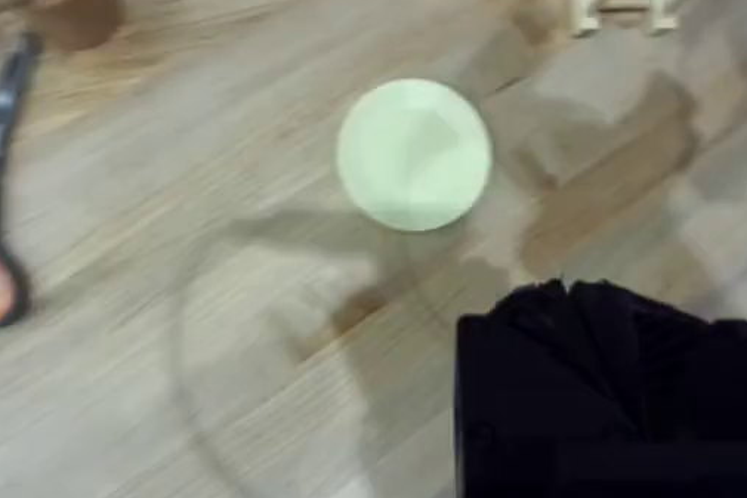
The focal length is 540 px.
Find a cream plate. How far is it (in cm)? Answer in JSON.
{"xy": [414, 154], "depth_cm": 40.8}
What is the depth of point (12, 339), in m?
0.358
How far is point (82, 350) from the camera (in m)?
0.365
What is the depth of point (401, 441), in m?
0.399
